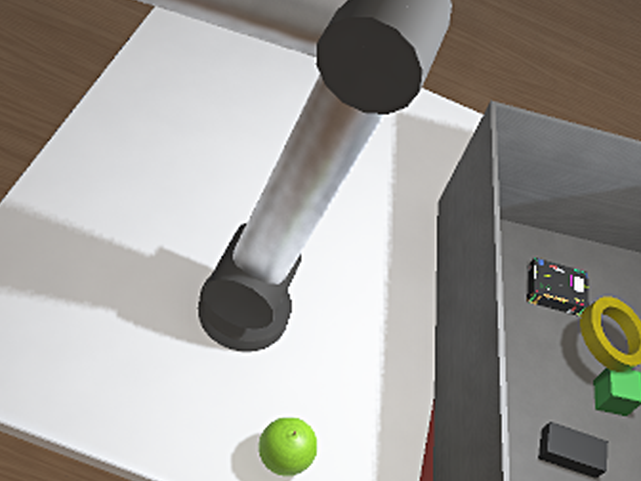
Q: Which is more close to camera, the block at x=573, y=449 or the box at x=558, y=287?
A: The block.
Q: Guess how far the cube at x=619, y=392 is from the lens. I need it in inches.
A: Roughly 42.4 inches.
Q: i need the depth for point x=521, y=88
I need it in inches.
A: Roughly 112.1 inches.
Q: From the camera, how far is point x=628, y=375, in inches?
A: Roughly 43.3 inches.
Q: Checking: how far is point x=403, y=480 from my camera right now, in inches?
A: Roughly 38.9 inches.
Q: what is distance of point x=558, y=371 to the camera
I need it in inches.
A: Roughly 44.8 inches.
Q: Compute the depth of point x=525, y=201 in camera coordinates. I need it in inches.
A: Roughly 49.5 inches.
